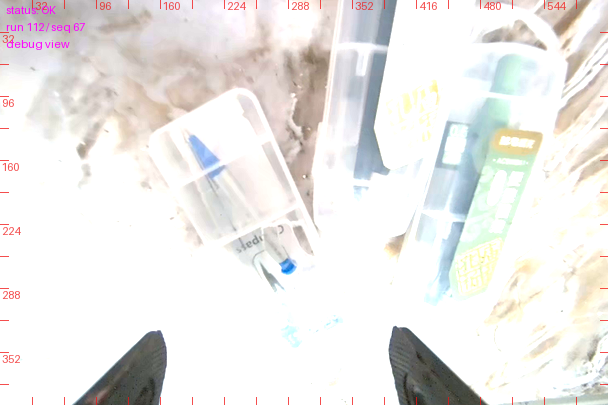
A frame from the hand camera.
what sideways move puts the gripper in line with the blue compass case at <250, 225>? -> 14 mm left
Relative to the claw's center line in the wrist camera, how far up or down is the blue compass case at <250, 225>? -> 17 mm up
